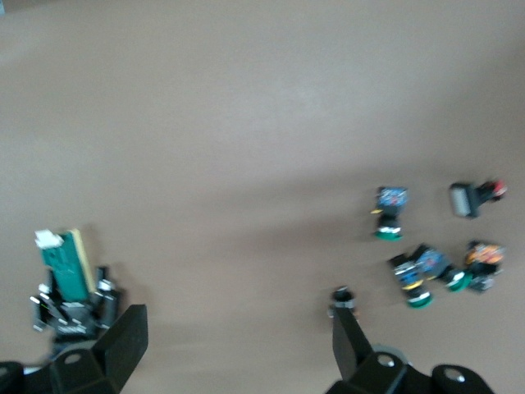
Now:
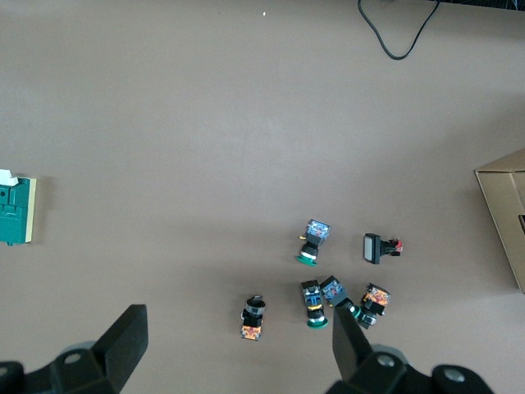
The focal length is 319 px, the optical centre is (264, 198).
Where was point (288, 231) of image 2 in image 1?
[357, 208]
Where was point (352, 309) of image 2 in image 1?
[460, 275]
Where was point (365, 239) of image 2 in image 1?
[453, 191]
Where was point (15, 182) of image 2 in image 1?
[60, 240]
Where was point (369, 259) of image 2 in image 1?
[465, 214]
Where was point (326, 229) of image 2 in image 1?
[401, 194]
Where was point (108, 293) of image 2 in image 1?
[185, 322]
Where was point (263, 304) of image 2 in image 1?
[351, 296]
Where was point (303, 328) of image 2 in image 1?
[403, 310]
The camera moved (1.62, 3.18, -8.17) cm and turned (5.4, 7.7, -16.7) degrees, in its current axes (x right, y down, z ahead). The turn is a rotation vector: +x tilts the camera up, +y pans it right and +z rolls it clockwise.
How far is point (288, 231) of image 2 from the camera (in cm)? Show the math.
In image 1: (357, 208)
Lens distortion: small
With the camera's turn undone = (357, 208) rotated by (-5.4, -7.7, 16.7) degrees = (302, 257)
Shift in y = 257 - 231 = 26 px
Pixels from centre = 257 - 198 = 59 px
Depth = (focal length * move down - pixels from centre * move ahead) / shift = (319 * 3.18 - 59 * (-8.17)) / 26 = (1014.42 - (-482.03)) / 26 = 1496.45 / 26 = 57.6 cm
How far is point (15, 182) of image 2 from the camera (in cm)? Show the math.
In image 1: (60, 240)
Lens distortion: small
With the camera's turn undone = (60, 240) rotated by (-5.4, -7.7, 16.7) degrees = (-17, 202)
Shift in x = -17 - 15 = -32 px
Pixels from centre = -17 - 264 = -281 px
Depth = (focal length * move right - pixels from centre * move ahead) / shift = (319 * 1.62 - (-281) * (-8.17)) / (-32) = (516.78 - 2295.77) / (-32) = -1778.99 / (-32) = 55.6 cm
